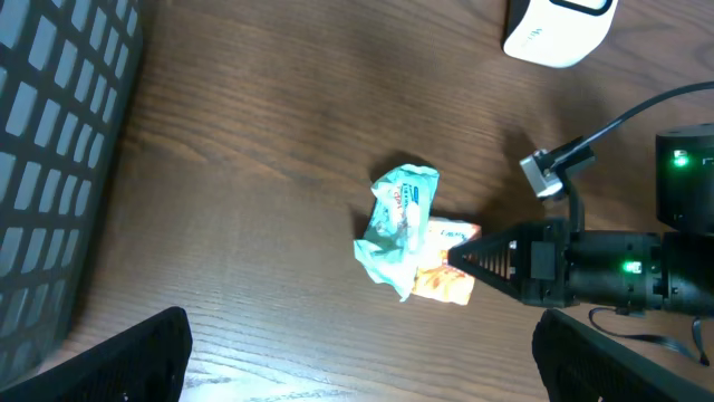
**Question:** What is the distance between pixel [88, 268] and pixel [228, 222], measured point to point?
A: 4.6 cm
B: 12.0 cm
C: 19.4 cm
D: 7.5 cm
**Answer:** B

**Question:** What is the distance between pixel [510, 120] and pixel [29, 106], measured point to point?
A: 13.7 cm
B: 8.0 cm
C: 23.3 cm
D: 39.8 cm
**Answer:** D

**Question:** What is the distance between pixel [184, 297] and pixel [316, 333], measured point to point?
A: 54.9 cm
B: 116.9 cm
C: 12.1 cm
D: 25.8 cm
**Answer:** C

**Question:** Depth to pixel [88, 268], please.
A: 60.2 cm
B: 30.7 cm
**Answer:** B

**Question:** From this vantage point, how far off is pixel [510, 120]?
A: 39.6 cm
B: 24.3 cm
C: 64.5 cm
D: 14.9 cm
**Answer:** A

